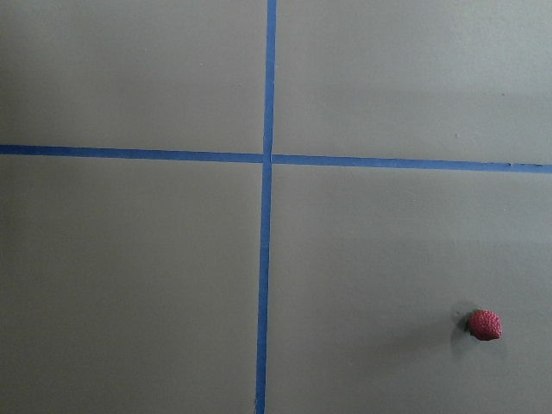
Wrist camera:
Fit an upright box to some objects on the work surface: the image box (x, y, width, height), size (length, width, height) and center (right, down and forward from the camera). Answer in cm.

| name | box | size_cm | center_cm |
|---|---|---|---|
| red raspberry | [467, 310, 35, 31] | [2.7, 2.5, 3.4] | [21.1, 12.0, 41.0] |

